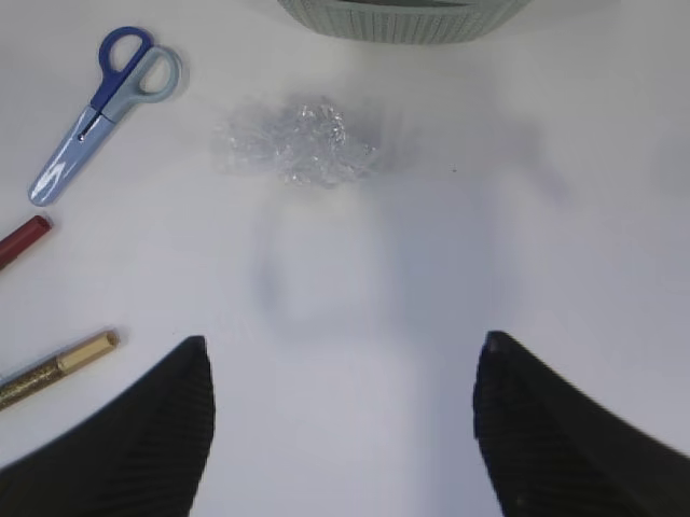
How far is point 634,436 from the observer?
78 millimetres

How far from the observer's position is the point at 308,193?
0.32m

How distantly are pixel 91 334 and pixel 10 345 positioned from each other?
5.1 centimetres

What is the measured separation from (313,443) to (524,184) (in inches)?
7.73

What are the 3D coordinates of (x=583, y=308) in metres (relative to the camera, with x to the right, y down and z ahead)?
(0.136, 0.040, 0.306)

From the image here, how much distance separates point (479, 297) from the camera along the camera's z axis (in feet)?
1.02

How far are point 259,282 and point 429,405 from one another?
4.86 inches

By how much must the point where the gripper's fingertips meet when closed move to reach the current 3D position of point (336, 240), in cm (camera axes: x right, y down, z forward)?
(-0.5, -2.4, 19.4)

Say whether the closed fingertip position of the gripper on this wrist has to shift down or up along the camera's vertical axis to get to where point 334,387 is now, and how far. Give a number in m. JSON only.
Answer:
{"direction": "down", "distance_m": 0.063}

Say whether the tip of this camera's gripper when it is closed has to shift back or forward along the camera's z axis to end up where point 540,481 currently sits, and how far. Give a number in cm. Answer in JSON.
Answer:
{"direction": "back", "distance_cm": 3.4}

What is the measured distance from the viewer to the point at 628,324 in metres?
0.30

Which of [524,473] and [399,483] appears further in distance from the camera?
[399,483]

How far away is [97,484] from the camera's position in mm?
66

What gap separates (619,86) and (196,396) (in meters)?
0.30

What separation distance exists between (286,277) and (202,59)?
0.14 metres

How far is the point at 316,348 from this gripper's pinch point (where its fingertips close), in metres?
0.20

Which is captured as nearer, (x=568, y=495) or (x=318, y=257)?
(x=568, y=495)

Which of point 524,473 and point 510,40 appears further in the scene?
point 510,40

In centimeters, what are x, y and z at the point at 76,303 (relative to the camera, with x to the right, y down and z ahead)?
(-16.4, 3.9, 32.2)

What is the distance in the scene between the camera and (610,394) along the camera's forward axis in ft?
1.00

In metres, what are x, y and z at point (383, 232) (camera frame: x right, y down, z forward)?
(0.022, -0.004, 0.314)

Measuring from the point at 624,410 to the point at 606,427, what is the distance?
0.26 metres

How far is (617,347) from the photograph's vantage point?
1.000 ft

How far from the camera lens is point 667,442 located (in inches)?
11.88

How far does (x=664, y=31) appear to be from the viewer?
30.8 cm
